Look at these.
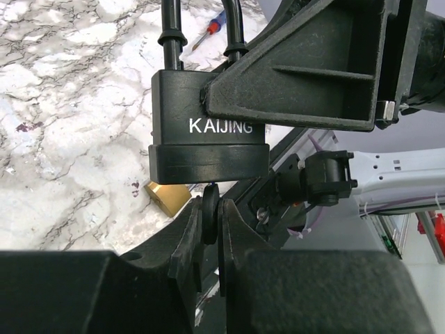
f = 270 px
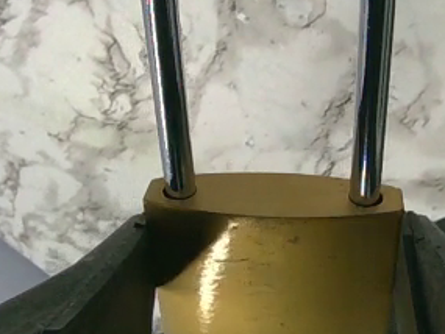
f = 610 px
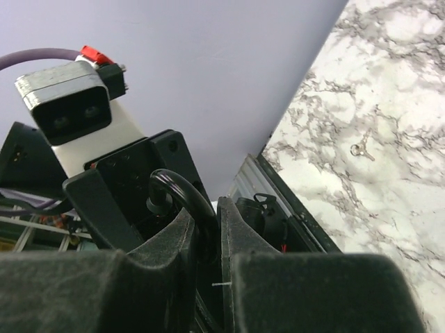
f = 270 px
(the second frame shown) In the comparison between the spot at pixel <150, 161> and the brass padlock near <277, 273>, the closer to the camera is the brass padlock near <277, 273>.
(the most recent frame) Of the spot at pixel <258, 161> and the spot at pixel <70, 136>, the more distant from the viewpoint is the spot at pixel <258, 161>.
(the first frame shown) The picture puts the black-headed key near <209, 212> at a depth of 12.6 centimeters.
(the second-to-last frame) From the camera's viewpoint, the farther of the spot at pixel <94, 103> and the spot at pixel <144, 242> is the spot at pixel <94, 103>.
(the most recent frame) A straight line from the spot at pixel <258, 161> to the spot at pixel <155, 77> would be 33.8 centimeters long.
